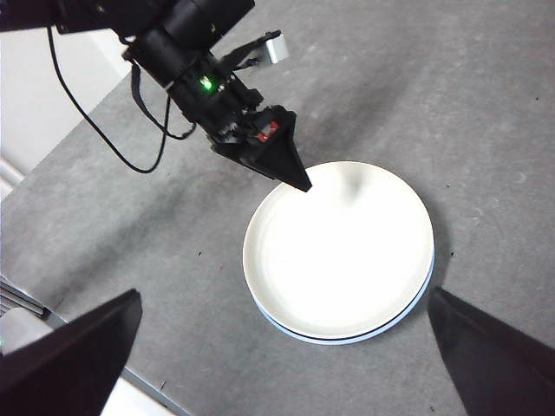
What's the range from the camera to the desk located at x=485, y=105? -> 49.3 cm
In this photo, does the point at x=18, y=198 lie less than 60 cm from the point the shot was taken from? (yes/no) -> no
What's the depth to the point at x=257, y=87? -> 68.3 cm
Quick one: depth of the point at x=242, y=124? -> 34.1 cm
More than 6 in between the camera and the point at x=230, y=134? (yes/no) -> yes
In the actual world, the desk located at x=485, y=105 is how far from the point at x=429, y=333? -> 30.1 cm
